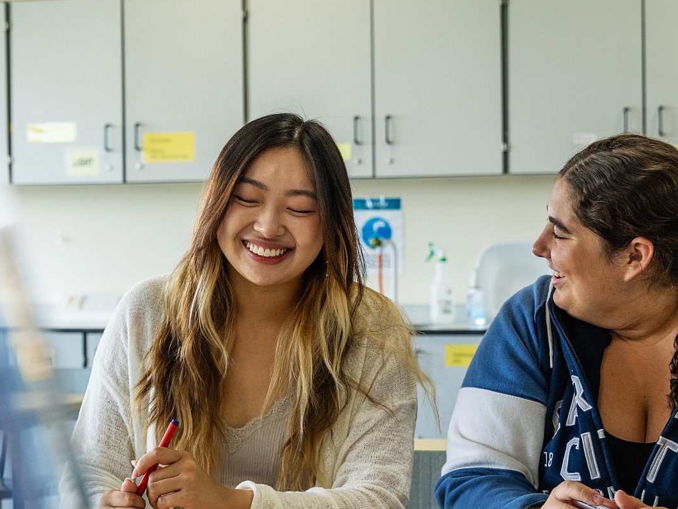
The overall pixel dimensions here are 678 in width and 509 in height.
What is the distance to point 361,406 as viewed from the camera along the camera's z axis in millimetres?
2342

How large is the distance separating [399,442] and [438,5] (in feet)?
12.7

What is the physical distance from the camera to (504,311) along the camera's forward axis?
216 cm

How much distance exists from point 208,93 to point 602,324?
14.0ft

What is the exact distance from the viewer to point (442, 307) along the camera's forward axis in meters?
6.05

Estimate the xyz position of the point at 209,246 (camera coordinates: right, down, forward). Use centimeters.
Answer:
(-21, -1, 236)

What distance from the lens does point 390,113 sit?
599 centimetres

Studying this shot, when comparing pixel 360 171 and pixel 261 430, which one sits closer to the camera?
pixel 261 430

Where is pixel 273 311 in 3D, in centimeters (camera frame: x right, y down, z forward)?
(-11, 9, 244)

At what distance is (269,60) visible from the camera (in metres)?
6.14

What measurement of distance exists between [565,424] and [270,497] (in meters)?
0.43

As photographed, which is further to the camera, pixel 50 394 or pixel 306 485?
pixel 306 485

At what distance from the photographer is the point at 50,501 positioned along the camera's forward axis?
63 centimetres

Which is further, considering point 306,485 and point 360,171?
point 360,171

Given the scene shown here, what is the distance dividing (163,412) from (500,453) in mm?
536

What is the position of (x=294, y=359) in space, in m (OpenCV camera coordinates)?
(-0.07, 0.16, 2.33)

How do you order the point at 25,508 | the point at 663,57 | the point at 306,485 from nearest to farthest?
the point at 25,508 → the point at 306,485 → the point at 663,57

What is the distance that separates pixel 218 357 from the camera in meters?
2.34

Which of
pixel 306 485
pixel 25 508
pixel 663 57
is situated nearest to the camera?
pixel 25 508

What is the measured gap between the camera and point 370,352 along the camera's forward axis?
2380 millimetres

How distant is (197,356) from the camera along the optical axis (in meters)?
2.32

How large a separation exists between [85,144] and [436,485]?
4382mm

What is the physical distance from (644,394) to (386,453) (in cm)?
43
